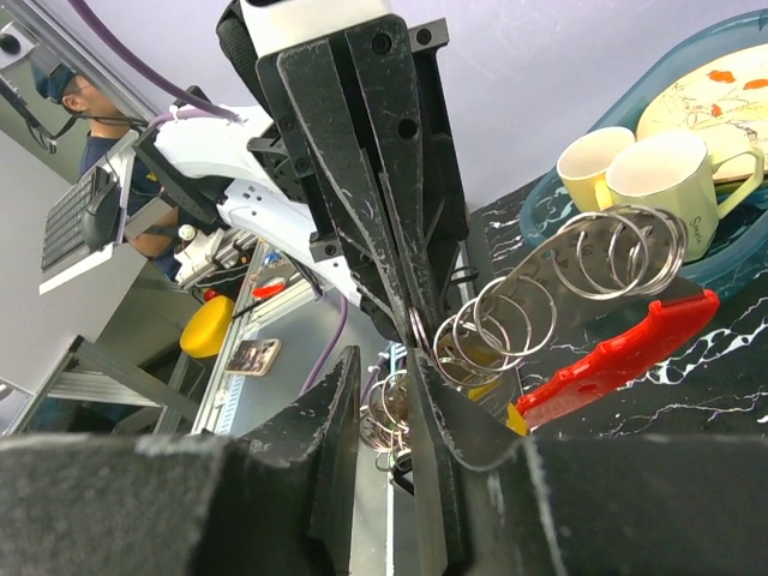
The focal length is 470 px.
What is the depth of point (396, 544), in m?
0.469
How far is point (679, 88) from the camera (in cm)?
55.3
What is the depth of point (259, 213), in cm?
49.3
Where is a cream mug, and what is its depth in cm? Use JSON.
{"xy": [665, 171], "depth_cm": 40.8}
